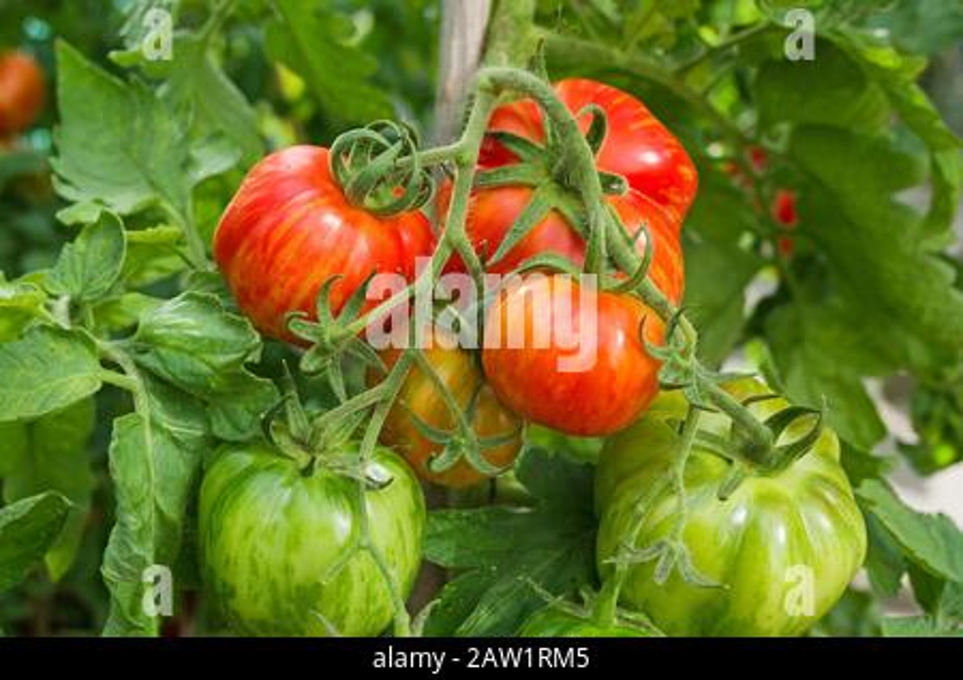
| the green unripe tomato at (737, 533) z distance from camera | 26 inches |
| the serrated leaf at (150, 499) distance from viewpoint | 26 inches |
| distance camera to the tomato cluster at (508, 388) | 26 inches |
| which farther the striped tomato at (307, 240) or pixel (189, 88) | pixel (189, 88) |
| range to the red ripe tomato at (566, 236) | 27 inches |
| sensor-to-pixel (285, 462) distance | 26 inches |
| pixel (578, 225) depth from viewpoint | 27 inches |
